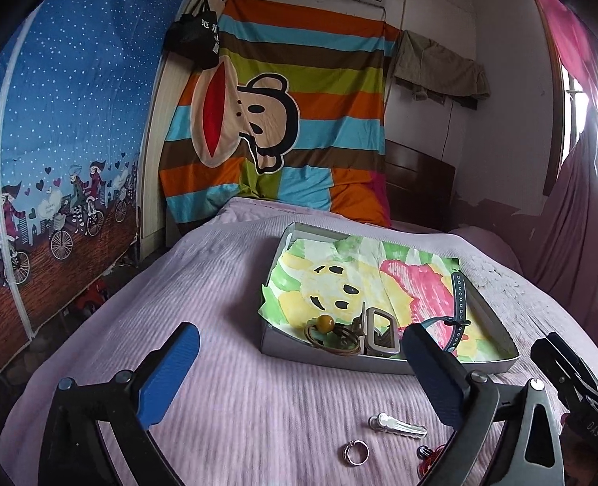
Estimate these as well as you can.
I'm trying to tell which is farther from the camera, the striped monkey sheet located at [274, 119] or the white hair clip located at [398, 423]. the striped monkey sheet
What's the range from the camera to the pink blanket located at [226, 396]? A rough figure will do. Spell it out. fourteen centimetres
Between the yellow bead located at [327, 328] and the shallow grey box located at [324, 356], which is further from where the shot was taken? the yellow bead
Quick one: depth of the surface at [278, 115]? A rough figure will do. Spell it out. one hundred thirty-two centimetres
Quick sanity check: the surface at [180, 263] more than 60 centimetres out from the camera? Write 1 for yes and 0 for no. 0
